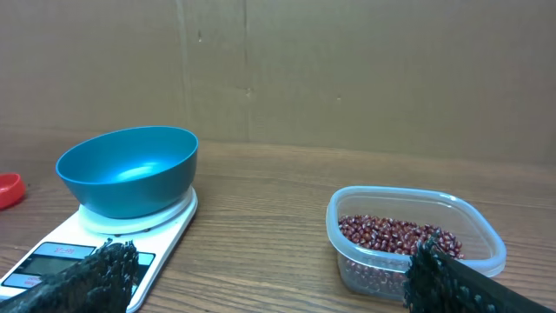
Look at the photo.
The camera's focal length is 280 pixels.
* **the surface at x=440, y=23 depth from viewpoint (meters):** 0.489
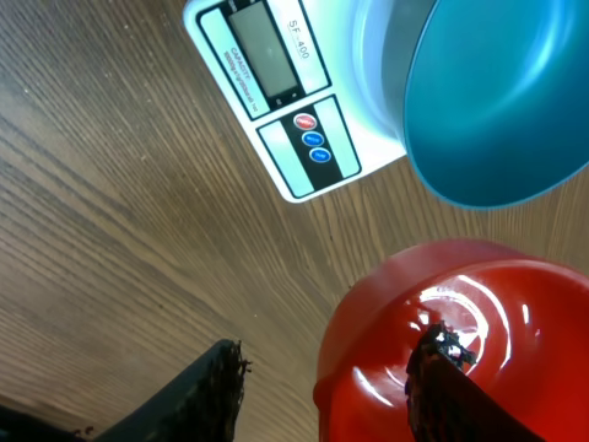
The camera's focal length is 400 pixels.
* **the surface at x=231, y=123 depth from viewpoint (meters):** 0.268
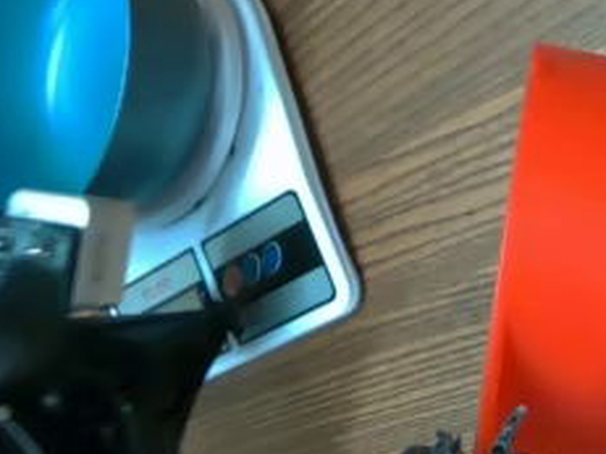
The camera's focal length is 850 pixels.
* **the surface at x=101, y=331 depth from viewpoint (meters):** 0.362
